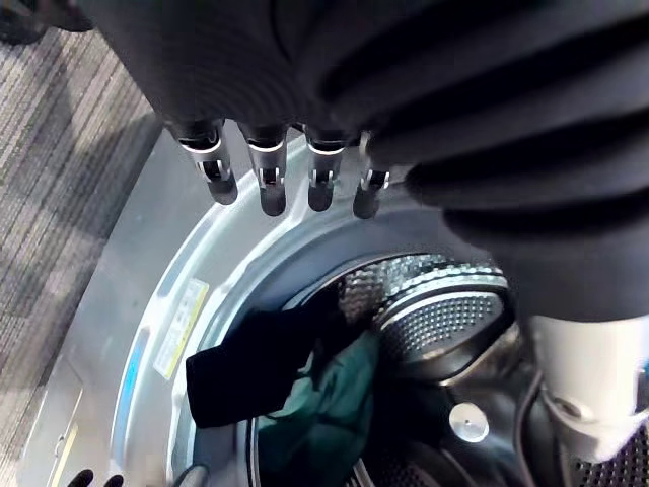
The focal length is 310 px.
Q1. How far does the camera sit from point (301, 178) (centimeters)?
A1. 26.9

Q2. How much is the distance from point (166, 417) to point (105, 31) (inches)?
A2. 11.8

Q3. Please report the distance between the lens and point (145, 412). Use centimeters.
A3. 28.6

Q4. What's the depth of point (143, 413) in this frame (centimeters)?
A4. 28.7

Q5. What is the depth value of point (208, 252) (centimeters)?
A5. 29.6

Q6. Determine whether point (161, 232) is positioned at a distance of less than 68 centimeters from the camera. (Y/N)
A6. Y

